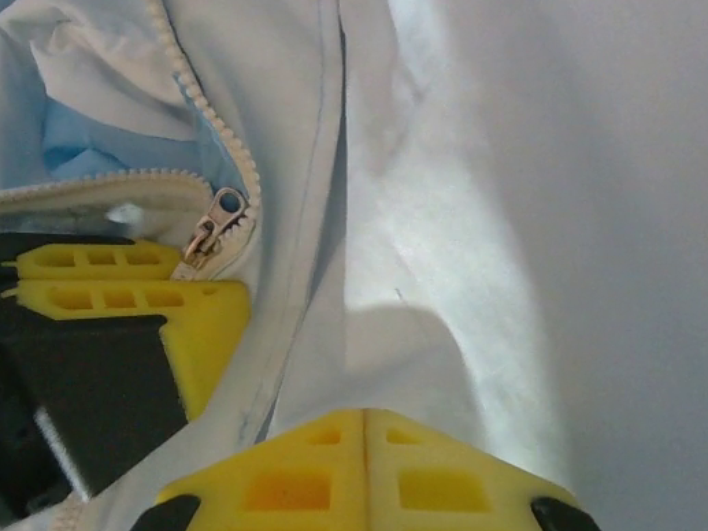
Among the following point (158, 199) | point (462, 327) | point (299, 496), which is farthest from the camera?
point (158, 199)

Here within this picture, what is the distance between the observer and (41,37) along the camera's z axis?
0.630 ft

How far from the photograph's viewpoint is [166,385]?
0.475 ft

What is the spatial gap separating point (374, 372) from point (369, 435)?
6.6cm

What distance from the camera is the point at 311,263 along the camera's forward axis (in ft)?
0.515

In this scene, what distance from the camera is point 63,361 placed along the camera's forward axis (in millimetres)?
128

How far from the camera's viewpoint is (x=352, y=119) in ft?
0.493

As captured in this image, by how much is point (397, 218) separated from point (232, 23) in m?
0.077

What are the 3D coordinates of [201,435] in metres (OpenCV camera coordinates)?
(-0.046, 0.052, 0.166)

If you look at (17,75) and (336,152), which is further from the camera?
(17,75)

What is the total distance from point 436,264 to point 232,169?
0.220 feet

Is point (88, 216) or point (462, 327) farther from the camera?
point (88, 216)

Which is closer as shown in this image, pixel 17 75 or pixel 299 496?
pixel 299 496

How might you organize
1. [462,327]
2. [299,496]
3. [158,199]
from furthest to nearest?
[158,199]
[462,327]
[299,496]

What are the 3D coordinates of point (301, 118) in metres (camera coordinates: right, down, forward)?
(-0.015, -0.042, 0.154)

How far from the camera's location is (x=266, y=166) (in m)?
0.158

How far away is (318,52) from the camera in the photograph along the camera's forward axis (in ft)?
0.495

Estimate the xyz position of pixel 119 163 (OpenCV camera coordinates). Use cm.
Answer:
(-8.3, -3.6, 18.9)

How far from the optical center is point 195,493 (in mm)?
66

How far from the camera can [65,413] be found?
0.433 ft

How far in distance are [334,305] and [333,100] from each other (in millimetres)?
59

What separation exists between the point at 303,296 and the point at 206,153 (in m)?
0.056

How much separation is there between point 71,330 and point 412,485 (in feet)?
0.306
